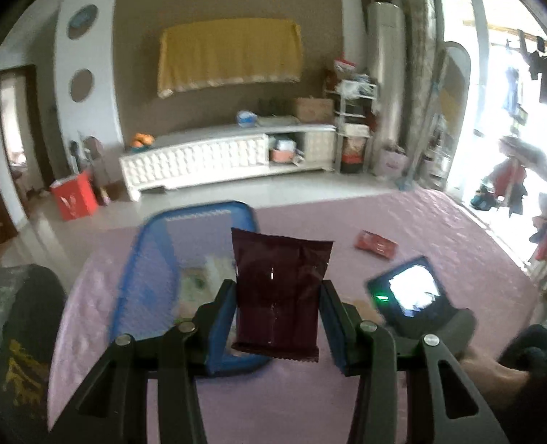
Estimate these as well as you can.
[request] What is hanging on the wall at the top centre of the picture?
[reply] A yellow cloth, like a short curtain, is hanging there.
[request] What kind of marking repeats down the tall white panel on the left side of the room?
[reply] The tall white panel has dark round circles spaced down it.
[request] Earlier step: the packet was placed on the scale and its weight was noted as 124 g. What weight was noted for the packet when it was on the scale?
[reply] The packet's noted weight was 124 g.
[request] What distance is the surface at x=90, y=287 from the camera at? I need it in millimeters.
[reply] ~344 millimeters
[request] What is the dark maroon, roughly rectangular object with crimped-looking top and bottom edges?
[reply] It looks like a sealed snack packet.
